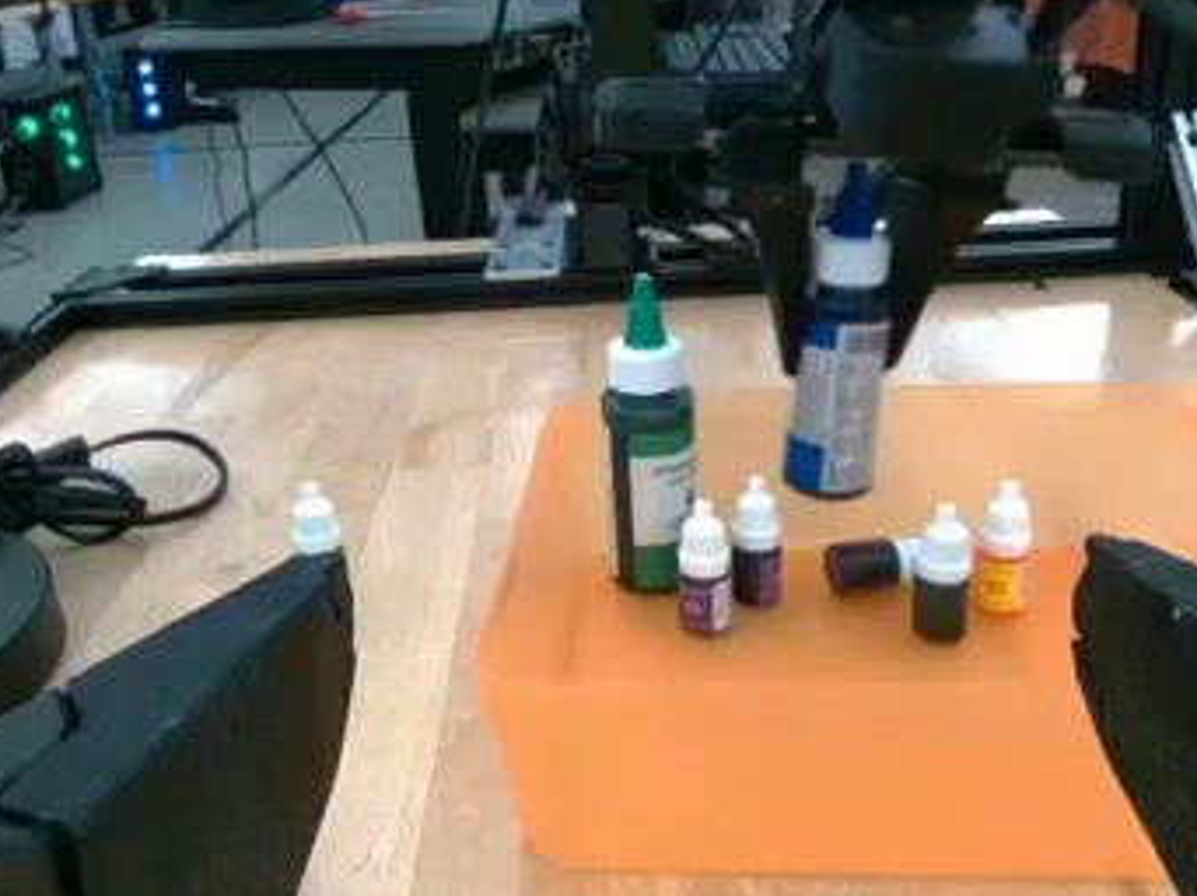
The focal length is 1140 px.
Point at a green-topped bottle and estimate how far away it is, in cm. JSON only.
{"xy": [649, 449], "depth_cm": 40.8}
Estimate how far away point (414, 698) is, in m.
0.38
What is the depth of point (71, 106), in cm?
381.3
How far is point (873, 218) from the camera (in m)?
0.38
